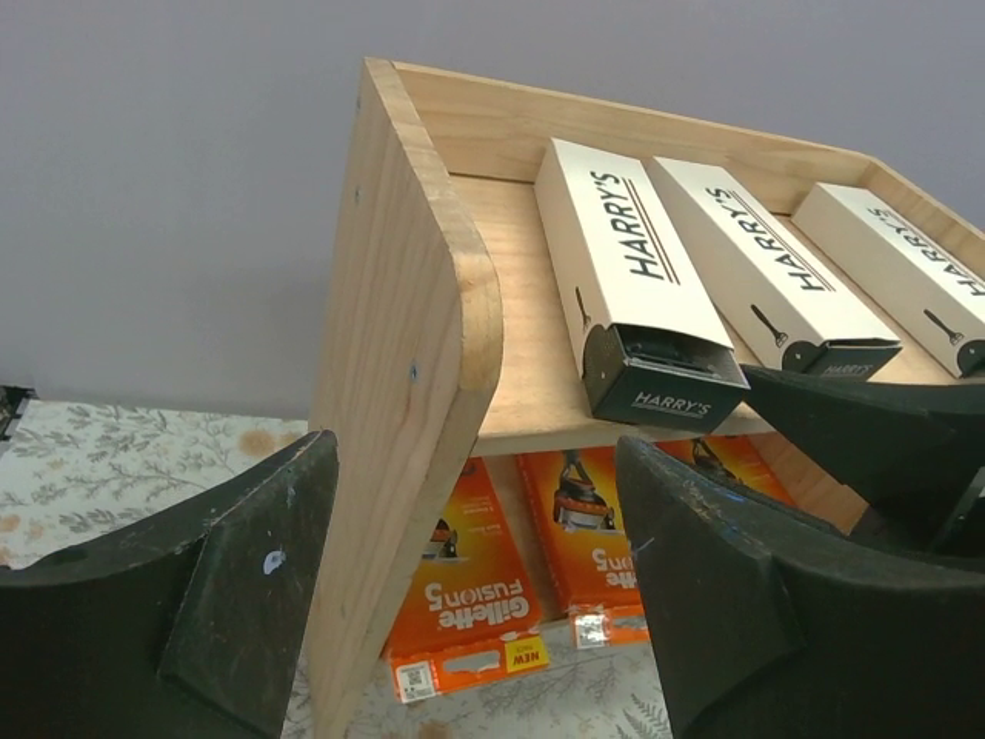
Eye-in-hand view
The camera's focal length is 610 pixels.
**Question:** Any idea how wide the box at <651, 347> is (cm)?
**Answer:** 6.4 cm

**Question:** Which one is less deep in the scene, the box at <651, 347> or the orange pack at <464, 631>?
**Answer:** the box

